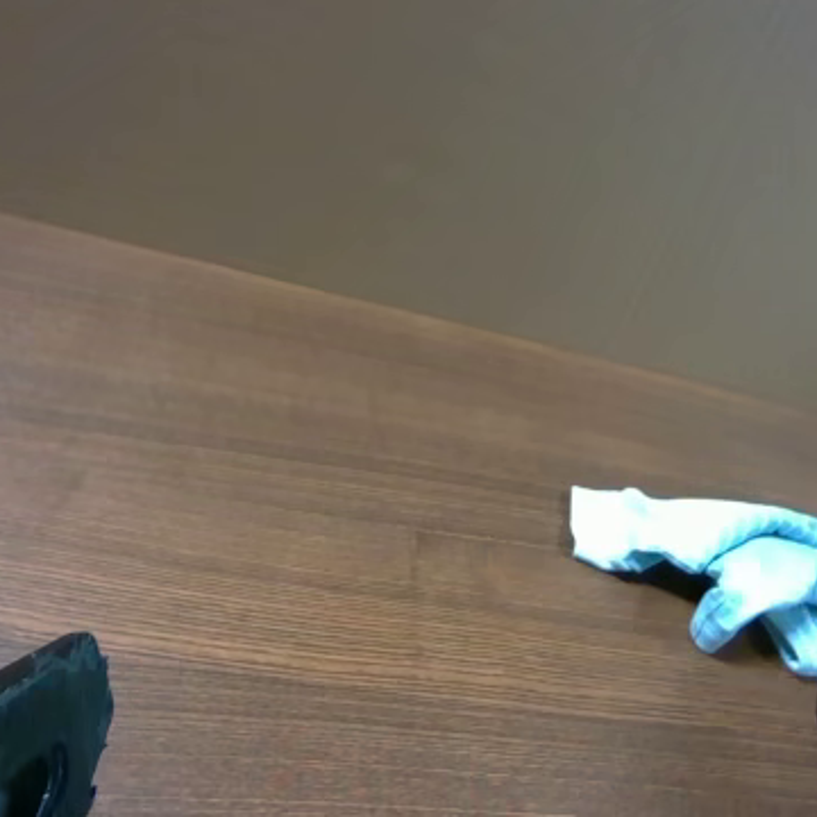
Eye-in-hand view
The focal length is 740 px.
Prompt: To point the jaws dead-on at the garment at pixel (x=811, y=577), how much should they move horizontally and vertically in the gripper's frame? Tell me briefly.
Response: Go 178 mm right and 176 mm down.

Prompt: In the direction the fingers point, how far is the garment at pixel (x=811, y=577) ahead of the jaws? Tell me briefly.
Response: 237 mm from the fingertips.

